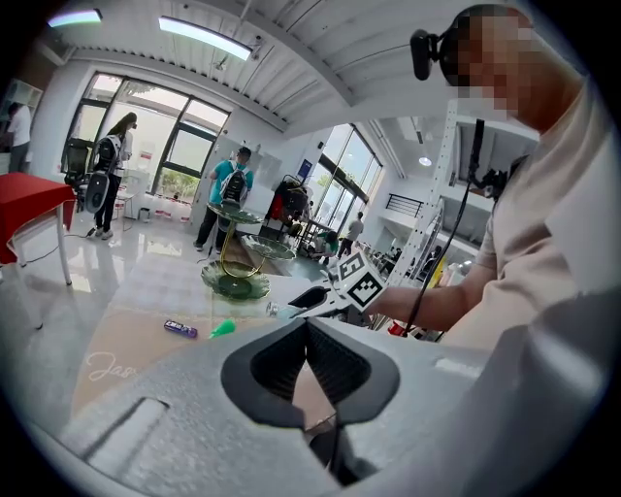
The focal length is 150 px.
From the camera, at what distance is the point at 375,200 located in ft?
18.524

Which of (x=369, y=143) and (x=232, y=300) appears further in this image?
(x=369, y=143)

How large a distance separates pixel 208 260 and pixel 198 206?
1.116m

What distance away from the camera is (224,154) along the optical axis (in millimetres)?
2170

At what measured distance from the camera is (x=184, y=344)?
0.750 feet

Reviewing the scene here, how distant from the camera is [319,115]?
202.9cm

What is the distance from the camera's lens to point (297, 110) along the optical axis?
7.397ft

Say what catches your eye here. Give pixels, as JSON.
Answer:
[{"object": "windows", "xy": [192, 149]}]

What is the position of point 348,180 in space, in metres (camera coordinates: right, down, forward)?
(1.498, -2.397, 4.945)

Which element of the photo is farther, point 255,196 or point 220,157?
point 255,196

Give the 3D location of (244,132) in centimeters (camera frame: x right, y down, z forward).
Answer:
(-128.4, -231.6, 241.2)

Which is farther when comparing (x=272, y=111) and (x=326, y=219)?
(x=326, y=219)

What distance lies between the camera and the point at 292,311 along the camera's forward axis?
0.285 meters

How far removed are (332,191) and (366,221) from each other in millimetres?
2033

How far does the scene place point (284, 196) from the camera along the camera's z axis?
312.8cm

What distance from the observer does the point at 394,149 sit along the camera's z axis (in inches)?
178.60

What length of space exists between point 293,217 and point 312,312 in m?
3.188

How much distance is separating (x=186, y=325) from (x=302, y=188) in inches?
130.35
